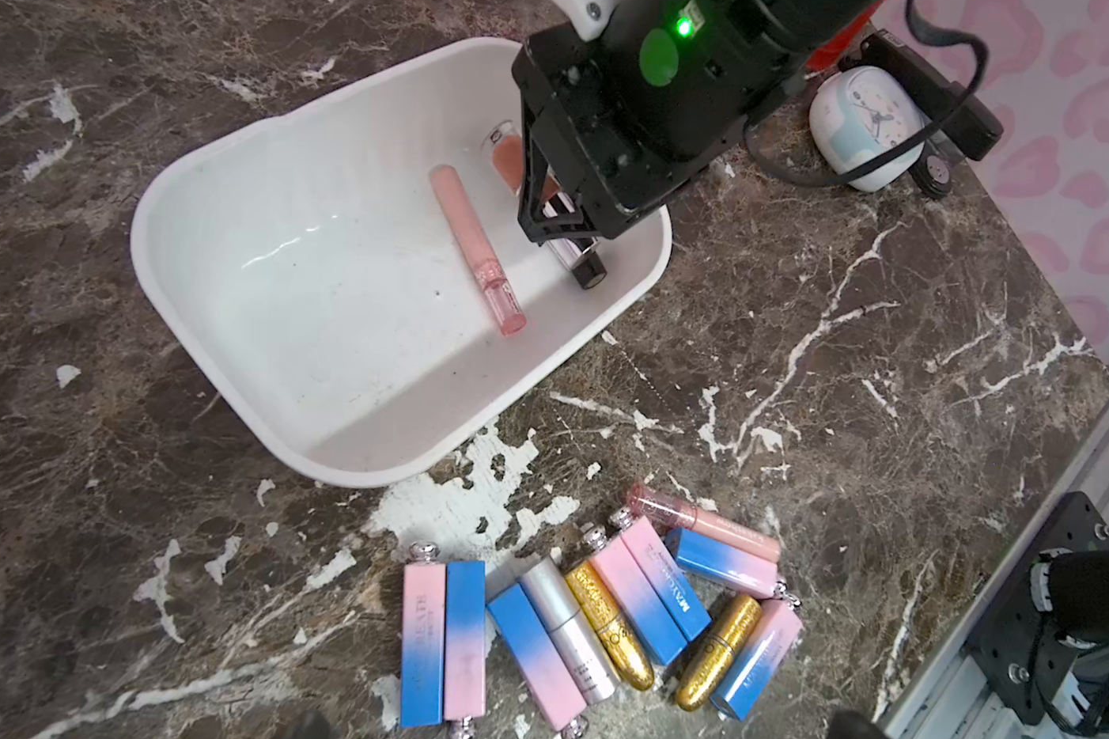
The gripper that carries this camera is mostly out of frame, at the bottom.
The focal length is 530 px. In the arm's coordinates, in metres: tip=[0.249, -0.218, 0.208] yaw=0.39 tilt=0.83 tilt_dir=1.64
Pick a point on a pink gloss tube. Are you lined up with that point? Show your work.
Pink gloss tube: at (450, 191)
Going straight down, the gripper lands at: (456, 661)
Error right in the image ~ -0.021 m
Error up in the image ~ 0.249 m
Image right, in the arm's axes = (cos(yaw), sin(yaw)) = (cos(0.39), sin(0.39)) = (0.925, 0.380)
Image up, in the arm's axes = (-sin(yaw), cos(yaw)) = (-0.380, 0.925)
Move = error right * image right + error up * image up = -0.021 * (0.925, 0.380) + 0.249 * (-0.380, 0.925) = (-0.114, 0.222) m
Target = tip + move = (0.249, -0.218) + (-0.114, 0.222) = (0.135, 0.004) m
Length of the move = sqrt((-0.114)**2 + 0.222**2) = 0.250 m
Lined up (within 0.02 m)? 0.250 >= 0.02, so no
